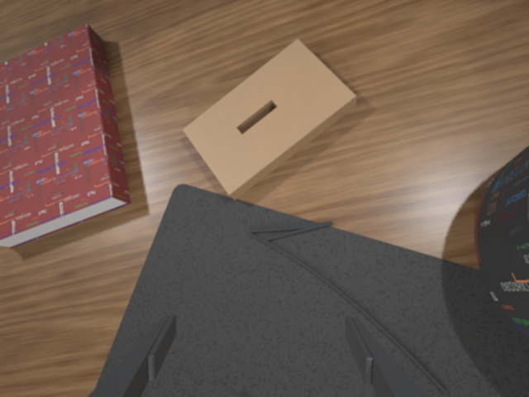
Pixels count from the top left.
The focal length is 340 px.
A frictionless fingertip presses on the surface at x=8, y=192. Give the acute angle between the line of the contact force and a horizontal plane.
about 90 deg
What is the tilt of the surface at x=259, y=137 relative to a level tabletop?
about 0 deg
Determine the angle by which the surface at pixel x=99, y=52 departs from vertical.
about 0 deg
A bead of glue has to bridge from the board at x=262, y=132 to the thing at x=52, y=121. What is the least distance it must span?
about 3.2 inches
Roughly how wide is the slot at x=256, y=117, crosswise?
about 0.4 inches
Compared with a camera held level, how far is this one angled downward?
about 70 deg
